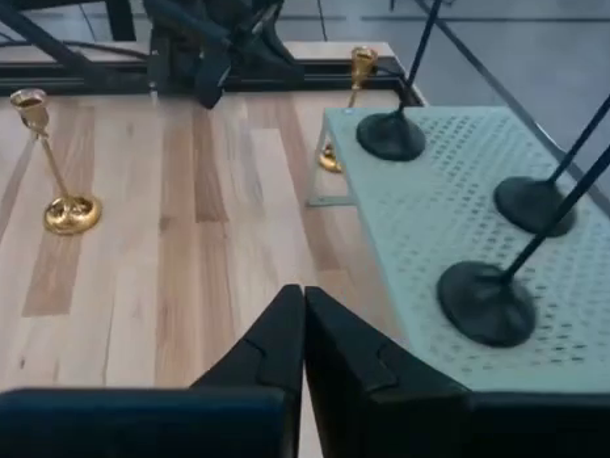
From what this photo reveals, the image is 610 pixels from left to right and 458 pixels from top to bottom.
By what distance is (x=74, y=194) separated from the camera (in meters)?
0.508

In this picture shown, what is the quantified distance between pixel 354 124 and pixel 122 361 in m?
0.329

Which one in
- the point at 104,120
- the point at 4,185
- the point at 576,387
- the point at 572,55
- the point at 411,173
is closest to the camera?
the point at 576,387

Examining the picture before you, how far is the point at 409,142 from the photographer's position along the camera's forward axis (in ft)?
1.379

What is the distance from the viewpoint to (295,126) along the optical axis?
0.665 meters

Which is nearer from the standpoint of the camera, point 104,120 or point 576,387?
point 576,387

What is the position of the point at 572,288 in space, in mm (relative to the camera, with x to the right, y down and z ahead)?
(201, 45, 343)

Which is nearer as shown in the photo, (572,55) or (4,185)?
(4,185)

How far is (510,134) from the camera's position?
473 millimetres

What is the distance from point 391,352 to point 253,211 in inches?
18.63

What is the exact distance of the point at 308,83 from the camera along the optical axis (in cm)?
73.0

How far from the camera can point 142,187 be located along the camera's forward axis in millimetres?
536

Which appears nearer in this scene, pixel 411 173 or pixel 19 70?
pixel 411 173

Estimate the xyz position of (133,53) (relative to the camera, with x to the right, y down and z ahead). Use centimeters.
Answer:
(-30.2, -30.9, 72.3)

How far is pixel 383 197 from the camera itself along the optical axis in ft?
1.250

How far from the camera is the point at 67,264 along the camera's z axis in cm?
44.5

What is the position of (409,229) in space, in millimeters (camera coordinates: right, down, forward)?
(85, 0, 361)

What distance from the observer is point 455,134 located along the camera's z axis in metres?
0.459

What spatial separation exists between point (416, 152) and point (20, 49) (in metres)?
0.698

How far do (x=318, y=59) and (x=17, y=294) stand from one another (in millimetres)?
613

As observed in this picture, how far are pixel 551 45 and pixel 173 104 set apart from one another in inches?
122.64

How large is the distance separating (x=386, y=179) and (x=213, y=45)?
235 mm

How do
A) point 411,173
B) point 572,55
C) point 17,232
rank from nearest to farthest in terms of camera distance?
point 411,173
point 17,232
point 572,55
